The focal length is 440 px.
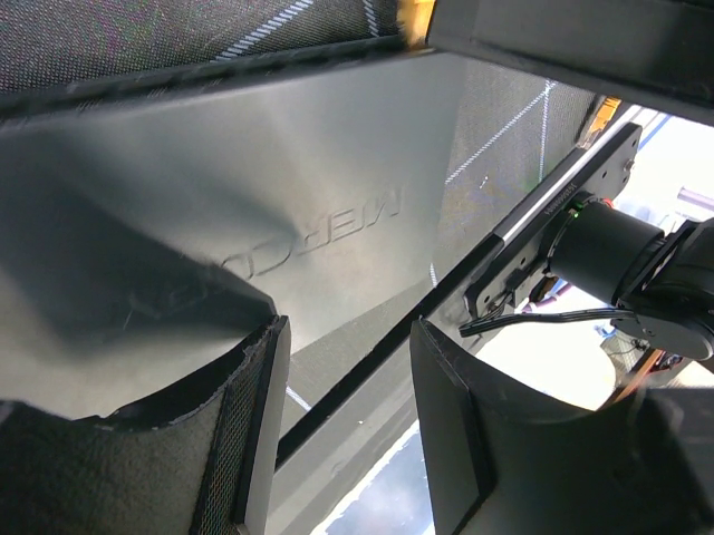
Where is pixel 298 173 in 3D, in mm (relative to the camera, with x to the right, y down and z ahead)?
(-16, -26, 119)

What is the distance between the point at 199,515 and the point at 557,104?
27.0 cm

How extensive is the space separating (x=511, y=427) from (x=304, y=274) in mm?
98

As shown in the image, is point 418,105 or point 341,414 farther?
point 341,414

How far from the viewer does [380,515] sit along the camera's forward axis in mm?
412

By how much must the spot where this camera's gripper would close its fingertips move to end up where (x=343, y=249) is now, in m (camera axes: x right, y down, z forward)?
(-0.002, -0.025, 0.003)

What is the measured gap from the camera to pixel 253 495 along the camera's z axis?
96 millimetres

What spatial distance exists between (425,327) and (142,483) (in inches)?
3.51

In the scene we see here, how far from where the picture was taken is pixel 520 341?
426 millimetres

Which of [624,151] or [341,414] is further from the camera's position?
[624,151]

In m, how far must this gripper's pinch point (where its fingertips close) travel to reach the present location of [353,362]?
0.108

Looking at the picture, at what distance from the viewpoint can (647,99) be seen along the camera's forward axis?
105 millimetres

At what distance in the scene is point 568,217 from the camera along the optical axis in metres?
0.309

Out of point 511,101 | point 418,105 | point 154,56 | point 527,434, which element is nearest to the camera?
point 527,434

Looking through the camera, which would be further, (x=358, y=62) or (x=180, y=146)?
(x=358, y=62)

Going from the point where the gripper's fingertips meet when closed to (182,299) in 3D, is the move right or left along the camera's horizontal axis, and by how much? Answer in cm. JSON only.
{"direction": "left", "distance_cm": 4.2}

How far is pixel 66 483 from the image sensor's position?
3.9cm

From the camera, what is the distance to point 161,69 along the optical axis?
0.358 feet

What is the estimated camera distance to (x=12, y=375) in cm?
9.4

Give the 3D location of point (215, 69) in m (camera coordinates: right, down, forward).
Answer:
(-0.038, -0.053, 0.116)

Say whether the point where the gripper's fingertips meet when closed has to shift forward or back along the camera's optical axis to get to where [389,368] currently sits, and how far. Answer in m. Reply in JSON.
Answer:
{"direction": "forward", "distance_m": 0.132}

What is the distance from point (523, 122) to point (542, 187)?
0.247 ft

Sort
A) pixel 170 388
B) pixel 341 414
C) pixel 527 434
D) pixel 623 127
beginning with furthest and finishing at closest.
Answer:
pixel 623 127 > pixel 341 414 > pixel 170 388 > pixel 527 434

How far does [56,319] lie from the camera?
9.3 cm

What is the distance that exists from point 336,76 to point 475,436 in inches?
3.59

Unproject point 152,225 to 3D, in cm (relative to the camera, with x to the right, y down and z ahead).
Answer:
(-4.6, -1.0, 9.7)

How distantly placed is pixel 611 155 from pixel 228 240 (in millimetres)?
316
